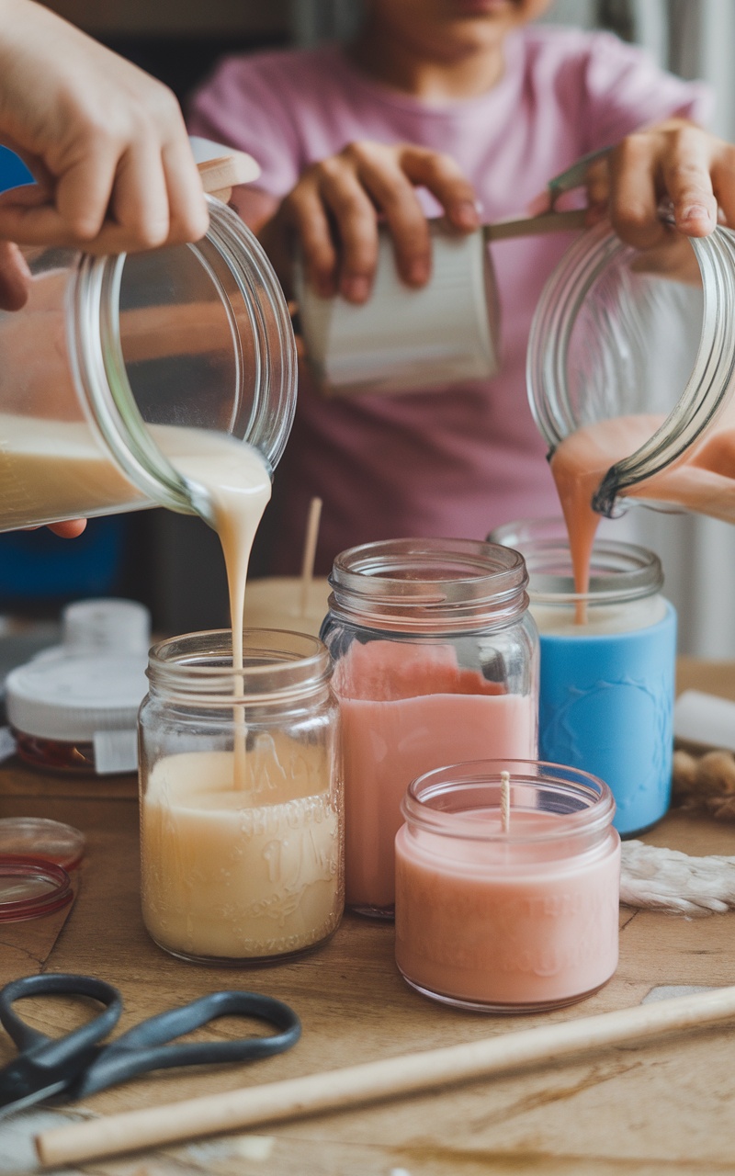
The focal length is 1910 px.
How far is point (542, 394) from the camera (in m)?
0.812
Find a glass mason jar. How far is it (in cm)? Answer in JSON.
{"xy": [424, 680], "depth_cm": 70.5}
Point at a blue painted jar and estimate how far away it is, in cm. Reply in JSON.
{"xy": [604, 668], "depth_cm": 75.2}
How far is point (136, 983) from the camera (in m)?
0.665
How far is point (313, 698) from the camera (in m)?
0.687
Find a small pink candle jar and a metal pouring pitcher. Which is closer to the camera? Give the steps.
Small pink candle jar: pixel (506, 887), depth ≈ 63.9 cm
Metal pouring pitcher: pixel (415, 315), depth ≈ 85.0 cm
Depths: 63.9 < 85.0
Answer: small pink candle jar
